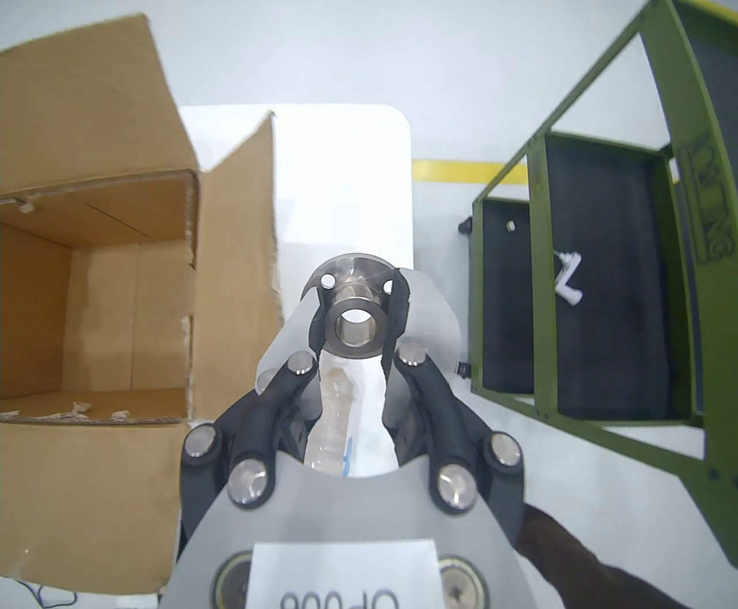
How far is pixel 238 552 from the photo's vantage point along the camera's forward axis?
48 millimetres

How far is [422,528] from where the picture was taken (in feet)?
0.17

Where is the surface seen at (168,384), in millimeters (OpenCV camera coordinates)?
(-265, 131, 383)

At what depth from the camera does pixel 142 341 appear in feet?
1.29

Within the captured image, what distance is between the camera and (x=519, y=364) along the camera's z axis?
861 mm

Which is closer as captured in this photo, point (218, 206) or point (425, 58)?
point (218, 206)

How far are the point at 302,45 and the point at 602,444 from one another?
1.69 m

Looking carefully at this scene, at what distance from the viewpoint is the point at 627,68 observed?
1250 millimetres

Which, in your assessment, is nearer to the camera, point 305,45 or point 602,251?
point 602,251

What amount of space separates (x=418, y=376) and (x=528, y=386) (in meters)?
0.96

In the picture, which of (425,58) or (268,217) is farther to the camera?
(425,58)

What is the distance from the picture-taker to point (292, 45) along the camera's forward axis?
120.1 centimetres

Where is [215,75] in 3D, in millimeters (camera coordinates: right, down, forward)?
(-616, -941, 1164)

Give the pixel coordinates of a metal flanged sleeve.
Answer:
(346, 275)

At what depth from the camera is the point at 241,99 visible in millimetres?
1147

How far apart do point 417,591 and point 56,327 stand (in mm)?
567

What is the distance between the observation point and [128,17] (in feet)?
0.60

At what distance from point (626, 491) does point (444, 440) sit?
1.51 meters
